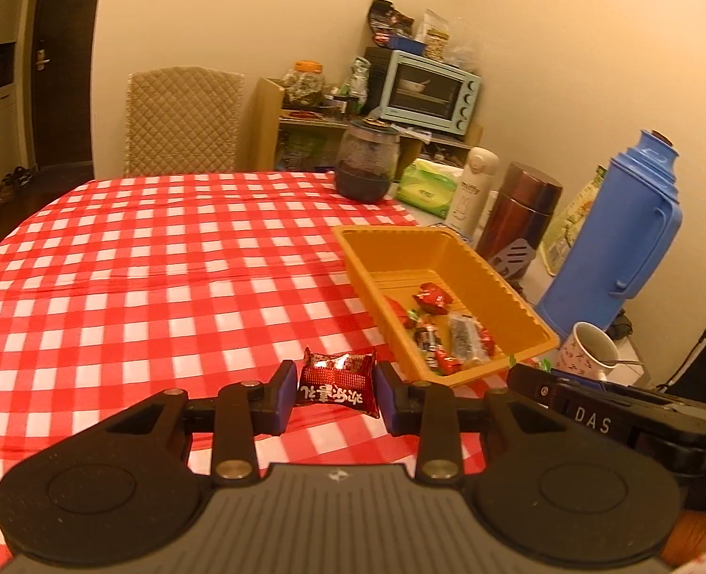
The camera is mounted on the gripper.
### Let me know the depth of the spot at (85, 462).
A) 5 cm B) 3 cm
A) 5 cm

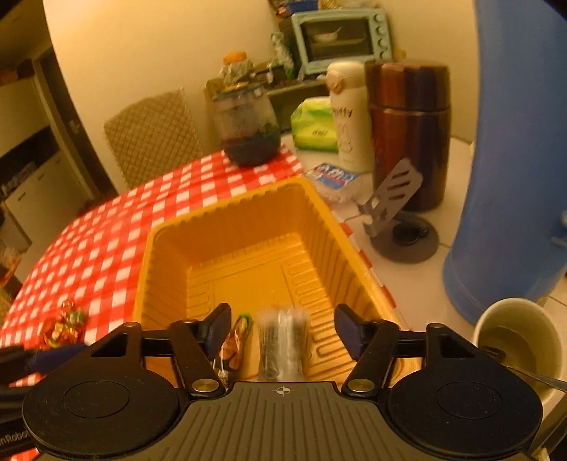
### Let me know the depth of the spot at (335, 187).
A) 57 cm B) 15 cm C) 23 cm D) 36 cm
D) 36 cm

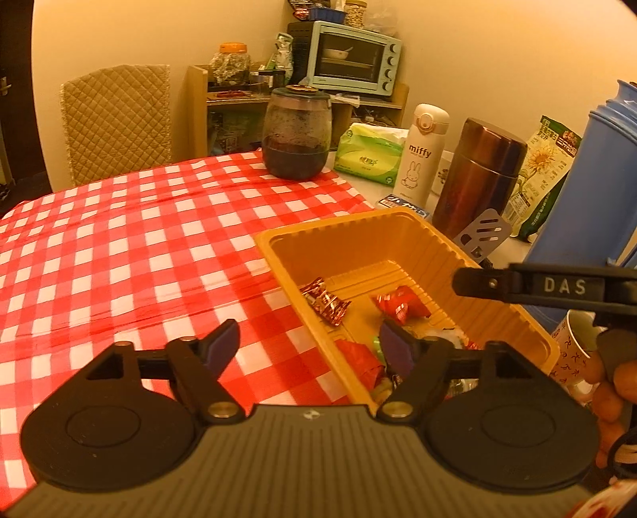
### Let me know the depth of the spot at (96, 260).
A) 17 cm B) 32 cm
B) 32 cm

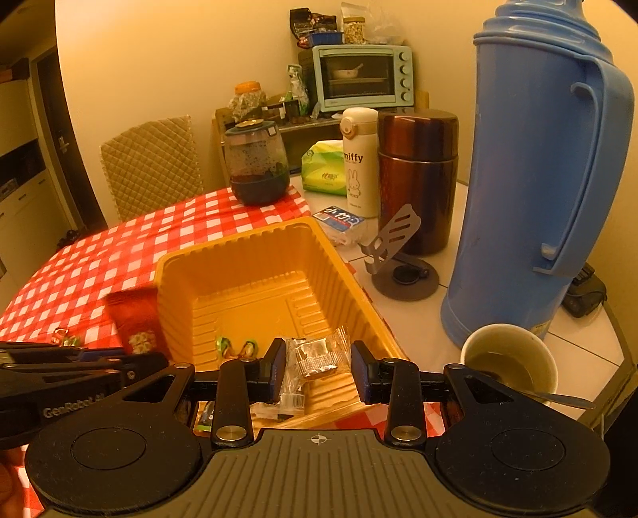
### Let me know the depth of the spot at (116, 210).
A) 108 cm B) 202 cm
A) 108 cm

